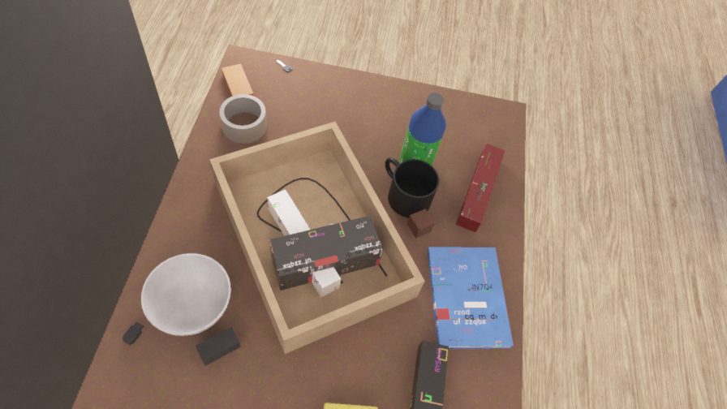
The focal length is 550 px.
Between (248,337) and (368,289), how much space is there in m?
0.229

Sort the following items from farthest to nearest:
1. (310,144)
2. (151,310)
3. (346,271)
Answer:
(310,144) > (346,271) > (151,310)

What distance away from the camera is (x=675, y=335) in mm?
1749

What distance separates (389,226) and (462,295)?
0.617 ft

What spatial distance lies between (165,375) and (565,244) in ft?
4.670

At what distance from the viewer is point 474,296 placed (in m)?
1.011

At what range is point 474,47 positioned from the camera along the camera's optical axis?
92.44 inches

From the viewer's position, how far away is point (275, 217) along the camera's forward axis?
1042 mm

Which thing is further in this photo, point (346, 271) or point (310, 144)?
point (310, 144)

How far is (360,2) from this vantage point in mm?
2421

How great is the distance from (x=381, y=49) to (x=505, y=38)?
560 mm

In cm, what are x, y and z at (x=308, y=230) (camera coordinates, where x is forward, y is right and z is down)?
(98.3, -9.8, 4.6)

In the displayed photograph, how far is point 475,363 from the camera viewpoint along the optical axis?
3.152ft

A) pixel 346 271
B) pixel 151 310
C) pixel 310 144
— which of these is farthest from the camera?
pixel 310 144

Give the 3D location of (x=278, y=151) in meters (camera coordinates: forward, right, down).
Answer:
(1.088, -0.168, -0.105)

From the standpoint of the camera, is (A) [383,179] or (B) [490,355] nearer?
(B) [490,355]

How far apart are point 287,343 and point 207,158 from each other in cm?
44.2

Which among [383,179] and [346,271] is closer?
[346,271]

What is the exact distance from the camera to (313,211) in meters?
1.083

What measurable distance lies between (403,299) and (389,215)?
18.7 centimetres

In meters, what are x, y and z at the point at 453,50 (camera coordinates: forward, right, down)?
(2.325, 0.384, -0.652)

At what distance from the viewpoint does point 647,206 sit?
2.004 m

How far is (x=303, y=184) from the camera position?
111.3cm
